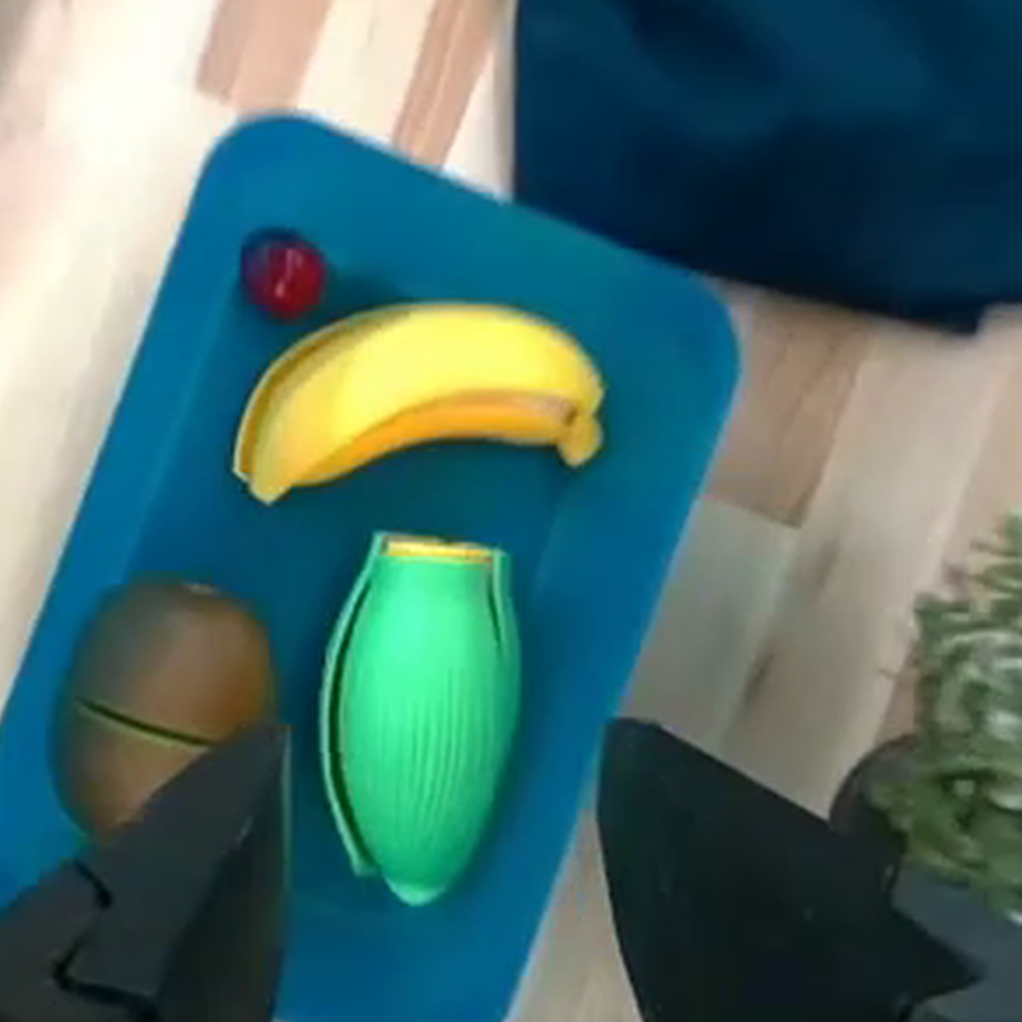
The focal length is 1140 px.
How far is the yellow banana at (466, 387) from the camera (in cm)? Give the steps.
Actual span ≈ 9.1 cm
Endpoints: (244, 415), (595, 371)
Apparent span = √((595 - 244)² + (415 - 371)²) = 354 px
Depth = focal length · actual span / apparent span = 1140 · 9.1 / 354 = 29.3 cm
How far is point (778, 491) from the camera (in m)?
0.333
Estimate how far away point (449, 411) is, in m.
0.282
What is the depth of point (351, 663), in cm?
28.1
